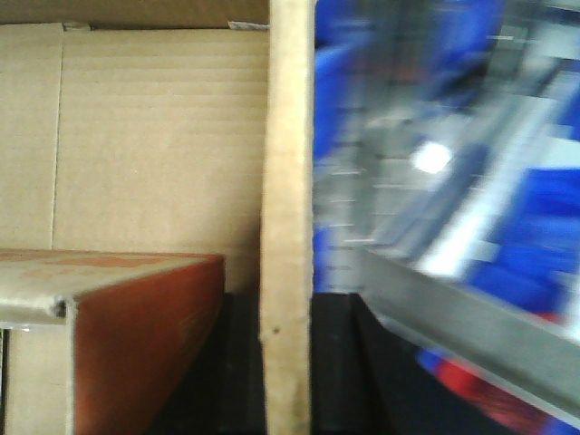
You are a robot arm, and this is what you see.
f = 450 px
depth of the flatter box at pixel x=146, y=335: 0.113 metres.
deeper of the spot at pixel x=316, y=309 and the spot at pixel x=154, y=106: The spot at pixel x=154, y=106.
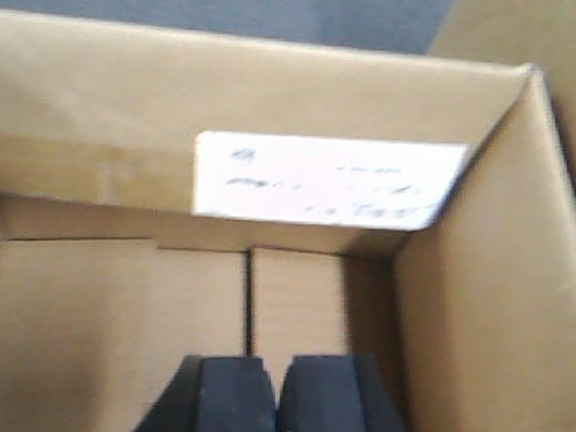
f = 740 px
depth of the spot at pixel x=237, y=287: 0.356 metres.
deeper of the spot at pixel x=329, y=368 and the spot at pixel x=349, y=105: The spot at pixel x=349, y=105.
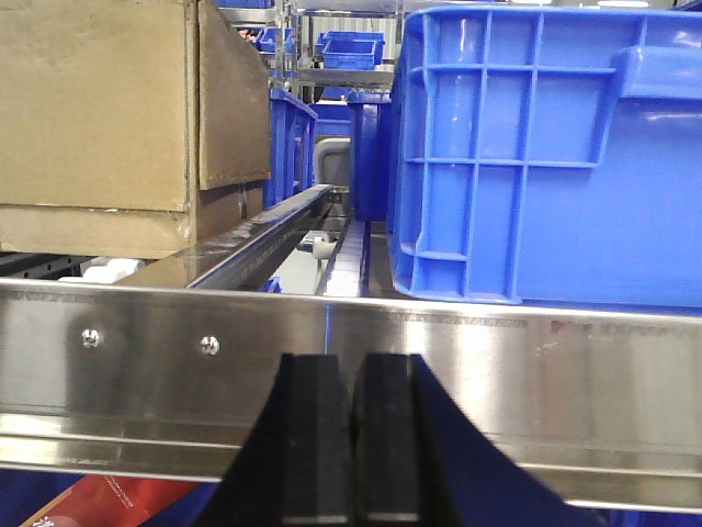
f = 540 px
depth of the shelf rail at pixel x=494, y=363: 0.259 metres.
deeper of the spot at pixel x=519, y=495 and the spot at pixel x=85, y=362: The spot at pixel x=85, y=362.
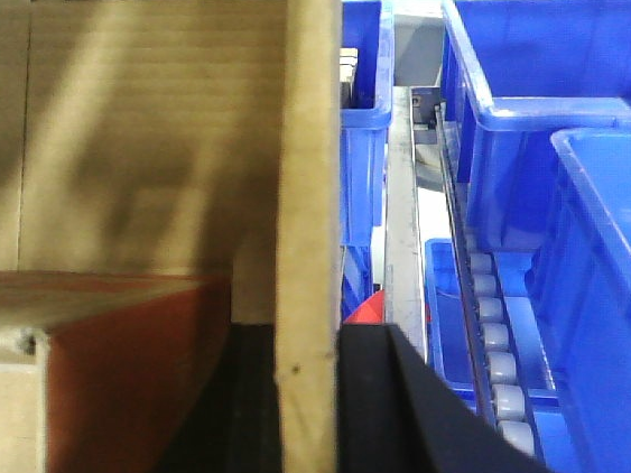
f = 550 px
depth of the smaller cardboard-edged carton at pixel x=123, y=377: 0.132 metres.
deeper of the spot at pixel x=406, y=176 and the spot at pixel x=165, y=241: The spot at pixel x=406, y=176.
